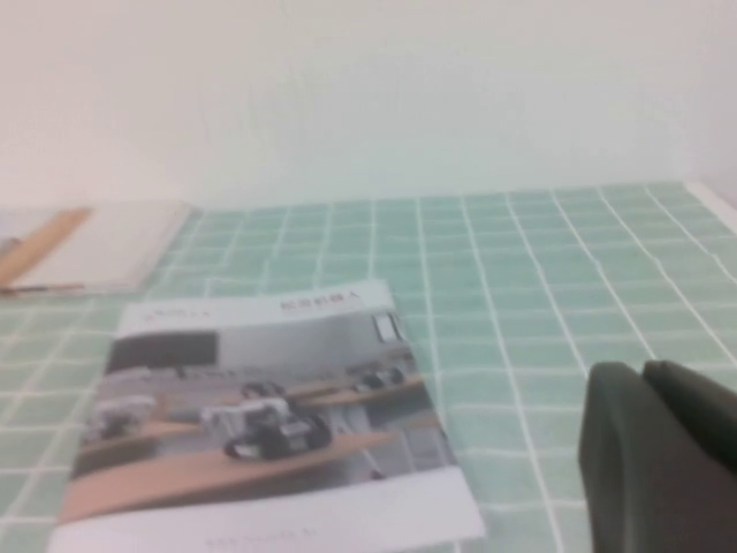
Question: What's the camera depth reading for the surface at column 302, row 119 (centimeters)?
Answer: 74.8

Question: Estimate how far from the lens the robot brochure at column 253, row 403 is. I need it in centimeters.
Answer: 43.7

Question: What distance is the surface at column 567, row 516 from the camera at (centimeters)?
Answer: 33.7

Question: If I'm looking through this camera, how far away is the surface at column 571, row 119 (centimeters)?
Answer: 72.0

